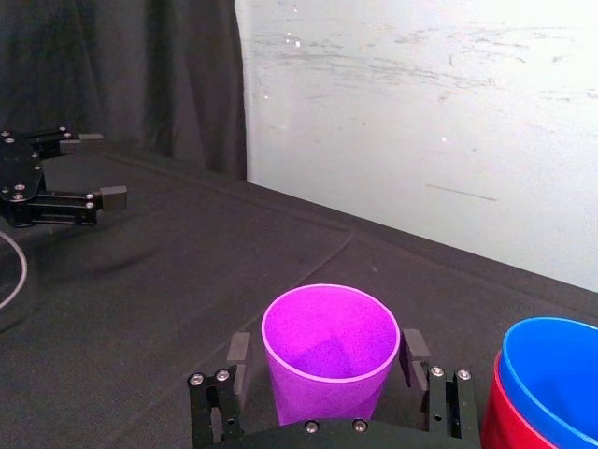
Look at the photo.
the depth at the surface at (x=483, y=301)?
I'd say 32.0 cm.
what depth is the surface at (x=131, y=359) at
The camera is 25.3 cm from the surface at (x=131, y=359).
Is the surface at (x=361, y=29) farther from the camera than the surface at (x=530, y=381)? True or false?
True
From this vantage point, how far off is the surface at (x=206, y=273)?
34.5 cm from the camera.
